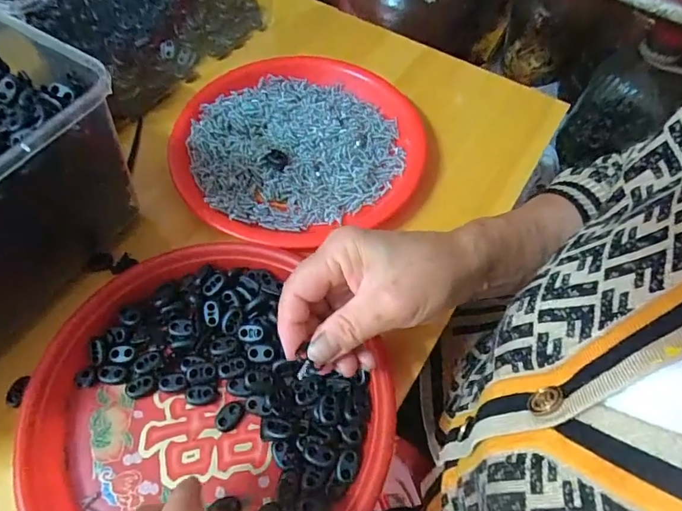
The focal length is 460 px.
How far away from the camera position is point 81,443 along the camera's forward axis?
1.019 feet

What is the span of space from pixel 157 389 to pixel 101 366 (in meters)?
0.044

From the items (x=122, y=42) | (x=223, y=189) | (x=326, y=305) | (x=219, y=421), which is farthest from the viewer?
(x=122, y=42)

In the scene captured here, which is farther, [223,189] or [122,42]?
[122,42]

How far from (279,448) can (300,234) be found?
0.162 meters

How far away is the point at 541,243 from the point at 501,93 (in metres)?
0.264

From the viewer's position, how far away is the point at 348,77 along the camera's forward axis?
0.475 metres

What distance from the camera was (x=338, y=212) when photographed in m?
0.405

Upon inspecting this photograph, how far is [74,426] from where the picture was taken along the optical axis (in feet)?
1.037

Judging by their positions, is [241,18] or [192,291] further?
[241,18]

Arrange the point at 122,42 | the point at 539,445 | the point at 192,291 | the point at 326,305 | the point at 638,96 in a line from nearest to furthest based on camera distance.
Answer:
the point at 539,445 → the point at 326,305 → the point at 192,291 → the point at 122,42 → the point at 638,96

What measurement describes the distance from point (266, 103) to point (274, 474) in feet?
1.107

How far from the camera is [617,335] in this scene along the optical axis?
197 millimetres

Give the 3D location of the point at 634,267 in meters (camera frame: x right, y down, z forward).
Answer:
(0.131, 0.005, 0.207)

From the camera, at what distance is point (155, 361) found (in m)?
0.330

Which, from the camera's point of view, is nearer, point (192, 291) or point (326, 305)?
point (326, 305)

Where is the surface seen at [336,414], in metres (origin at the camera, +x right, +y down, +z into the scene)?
(-0.003, 0.106, 0.304)

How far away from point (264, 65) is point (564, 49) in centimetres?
85.4

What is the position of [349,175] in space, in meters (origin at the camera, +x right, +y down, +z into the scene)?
(0.007, -0.073, 0.419)

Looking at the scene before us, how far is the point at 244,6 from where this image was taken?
0.543 metres

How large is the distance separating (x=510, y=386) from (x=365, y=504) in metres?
0.119

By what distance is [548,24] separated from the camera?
1017 millimetres

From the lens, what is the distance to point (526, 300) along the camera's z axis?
0.250 meters
